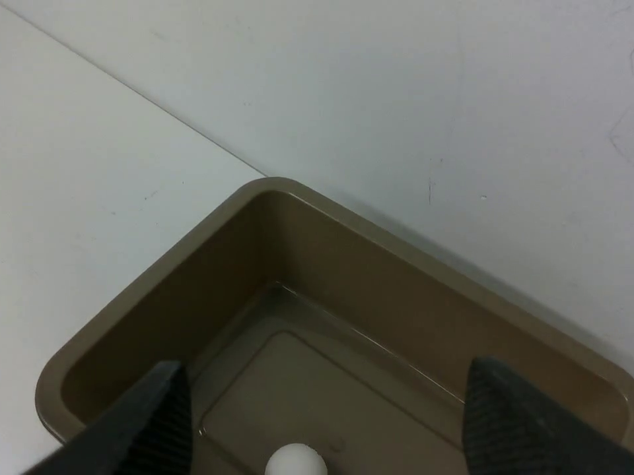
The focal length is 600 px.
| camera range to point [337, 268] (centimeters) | 44 |
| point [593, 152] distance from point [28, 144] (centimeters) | 50 |
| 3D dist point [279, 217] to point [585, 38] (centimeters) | 23 |
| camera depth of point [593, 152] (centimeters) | 36 |
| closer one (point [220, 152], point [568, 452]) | point [568, 452] |
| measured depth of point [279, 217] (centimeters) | 44 |
